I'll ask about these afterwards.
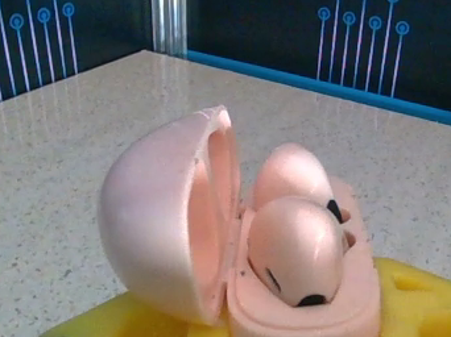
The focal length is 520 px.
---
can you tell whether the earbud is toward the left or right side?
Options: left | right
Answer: right
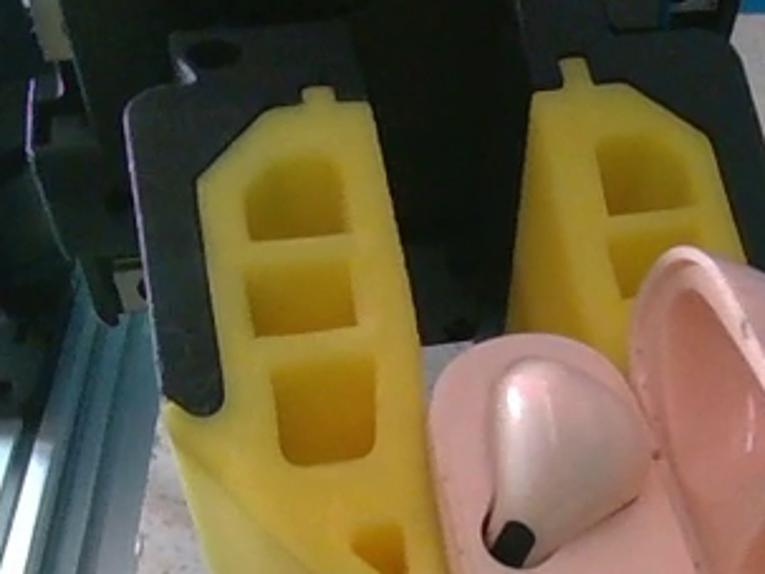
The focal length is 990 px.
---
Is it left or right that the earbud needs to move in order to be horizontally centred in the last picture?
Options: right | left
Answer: left
